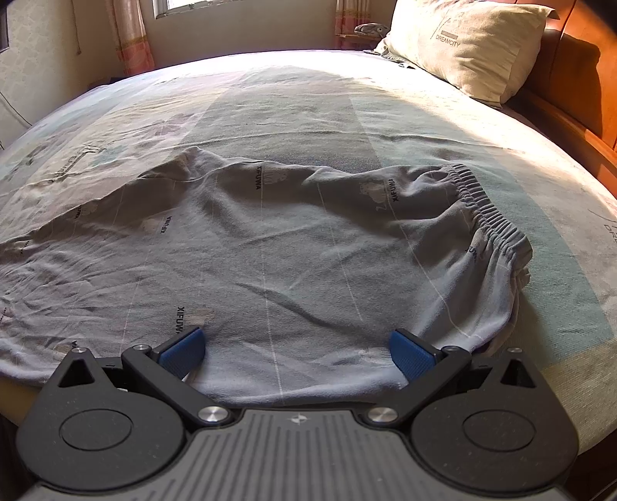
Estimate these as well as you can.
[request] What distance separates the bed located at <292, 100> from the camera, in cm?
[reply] The camera is 42.2 cm from the bed located at <292, 100>.
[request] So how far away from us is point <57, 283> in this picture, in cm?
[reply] I'd say 17.3 cm.
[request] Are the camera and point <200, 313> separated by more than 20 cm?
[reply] Nope.
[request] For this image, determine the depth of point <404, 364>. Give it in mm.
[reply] Estimated at 116 mm.
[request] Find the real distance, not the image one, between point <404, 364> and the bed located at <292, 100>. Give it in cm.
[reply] Somewhere around 44.4 cm.
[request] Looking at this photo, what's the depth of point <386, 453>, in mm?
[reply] I'd say 45 mm.
